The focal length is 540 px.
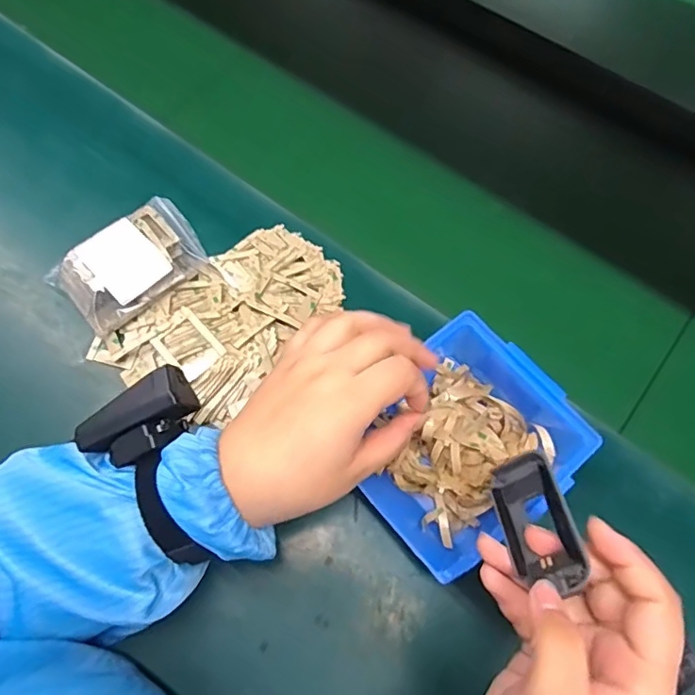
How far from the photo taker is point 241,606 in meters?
0.356

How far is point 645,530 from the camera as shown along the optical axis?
1.293ft

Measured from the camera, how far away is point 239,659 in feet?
1.129

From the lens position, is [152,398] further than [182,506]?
Yes

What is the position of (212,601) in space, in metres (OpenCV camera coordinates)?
(-0.092, 0.172, 0.356)

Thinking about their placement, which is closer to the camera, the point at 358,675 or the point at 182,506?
the point at 182,506

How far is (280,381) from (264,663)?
0.624 ft

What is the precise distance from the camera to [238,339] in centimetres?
41.8

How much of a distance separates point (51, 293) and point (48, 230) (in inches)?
2.91

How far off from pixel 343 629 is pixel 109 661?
0.145 meters

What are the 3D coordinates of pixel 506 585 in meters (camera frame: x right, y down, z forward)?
(0.084, 0.126, 0.288)

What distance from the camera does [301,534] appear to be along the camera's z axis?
0.377 meters

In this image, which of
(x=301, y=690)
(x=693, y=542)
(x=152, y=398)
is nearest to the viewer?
(x=152, y=398)

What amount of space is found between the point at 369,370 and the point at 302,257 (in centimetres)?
18.5

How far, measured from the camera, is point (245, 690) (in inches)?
13.33

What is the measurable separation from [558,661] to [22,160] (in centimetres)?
57.6

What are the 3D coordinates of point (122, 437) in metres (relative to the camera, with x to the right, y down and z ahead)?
(-0.133, 0.053, 0.309)

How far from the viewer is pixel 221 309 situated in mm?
426

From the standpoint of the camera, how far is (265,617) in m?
0.355

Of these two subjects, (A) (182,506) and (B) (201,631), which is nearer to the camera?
(A) (182,506)

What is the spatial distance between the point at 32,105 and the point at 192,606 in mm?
487

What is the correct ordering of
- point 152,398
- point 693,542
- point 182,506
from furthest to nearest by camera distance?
point 693,542, point 152,398, point 182,506

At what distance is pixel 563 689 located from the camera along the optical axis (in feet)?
0.738
